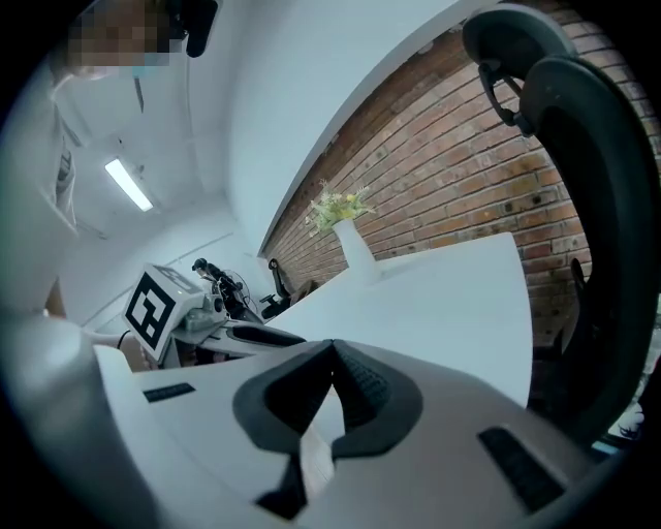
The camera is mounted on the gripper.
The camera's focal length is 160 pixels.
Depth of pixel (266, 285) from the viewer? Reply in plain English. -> Pixel (266, 285) is at a depth of 309 cm.
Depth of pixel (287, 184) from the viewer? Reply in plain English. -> Pixel (287, 184) is at a depth of 102 cm.
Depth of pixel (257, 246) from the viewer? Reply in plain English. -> Pixel (257, 246) is at a depth of 255 cm.
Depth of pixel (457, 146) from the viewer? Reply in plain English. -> Pixel (457, 146) is at a depth of 38 cm.
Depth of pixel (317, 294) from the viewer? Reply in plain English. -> Pixel (317, 294) is at a depth of 72 cm.
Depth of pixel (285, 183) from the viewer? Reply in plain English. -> Pixel (285, 183) is at a depth of 104 cm.
